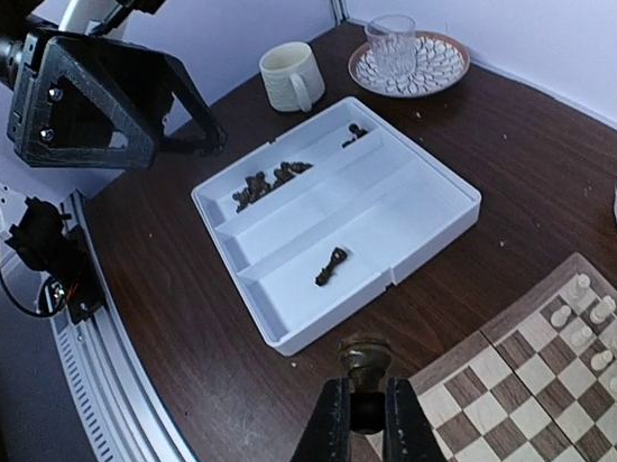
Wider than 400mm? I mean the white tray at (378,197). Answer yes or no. no
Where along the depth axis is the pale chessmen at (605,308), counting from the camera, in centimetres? 29.1cm
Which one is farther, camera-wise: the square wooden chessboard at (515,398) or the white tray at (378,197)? the white tray
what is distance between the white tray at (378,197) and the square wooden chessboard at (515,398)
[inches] 11.2in
